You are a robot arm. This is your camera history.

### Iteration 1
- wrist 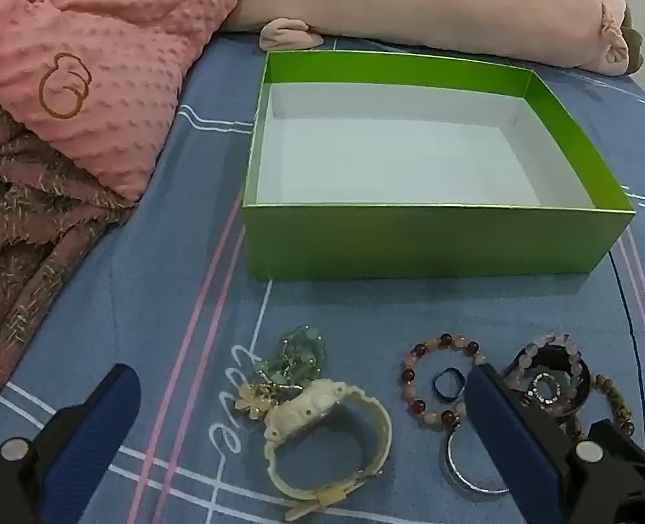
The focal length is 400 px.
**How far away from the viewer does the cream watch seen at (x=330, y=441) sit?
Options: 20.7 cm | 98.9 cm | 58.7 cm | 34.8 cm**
20.7 cm


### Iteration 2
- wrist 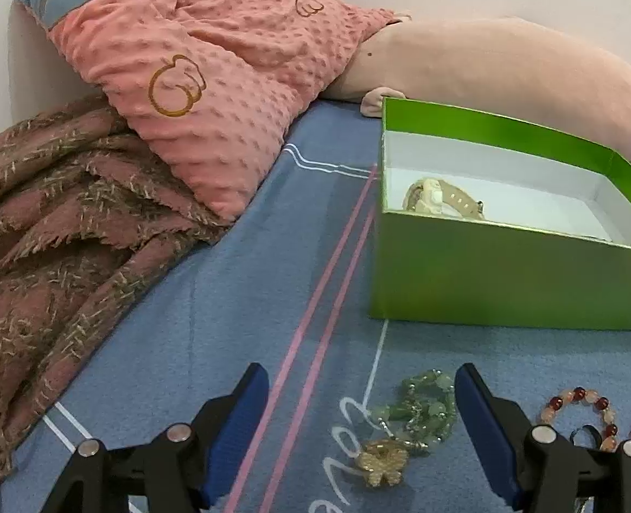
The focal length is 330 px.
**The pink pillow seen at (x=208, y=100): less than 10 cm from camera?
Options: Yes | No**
No

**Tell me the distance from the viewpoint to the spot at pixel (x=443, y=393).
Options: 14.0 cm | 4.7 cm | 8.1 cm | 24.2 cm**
14.0 cm

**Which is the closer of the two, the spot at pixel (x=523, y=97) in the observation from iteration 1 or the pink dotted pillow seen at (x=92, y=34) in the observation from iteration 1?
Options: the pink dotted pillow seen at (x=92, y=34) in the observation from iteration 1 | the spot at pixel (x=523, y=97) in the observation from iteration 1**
the pink dotted pillow seen at (x=92, y=34) in the observation from iteration 1

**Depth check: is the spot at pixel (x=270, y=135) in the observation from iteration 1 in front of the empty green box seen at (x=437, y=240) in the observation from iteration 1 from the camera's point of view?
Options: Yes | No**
No

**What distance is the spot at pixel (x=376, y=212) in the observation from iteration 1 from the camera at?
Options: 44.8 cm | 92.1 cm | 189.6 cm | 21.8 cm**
21.8 cm

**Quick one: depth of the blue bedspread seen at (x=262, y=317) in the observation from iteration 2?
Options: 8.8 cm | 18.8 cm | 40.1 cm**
18.8 cm

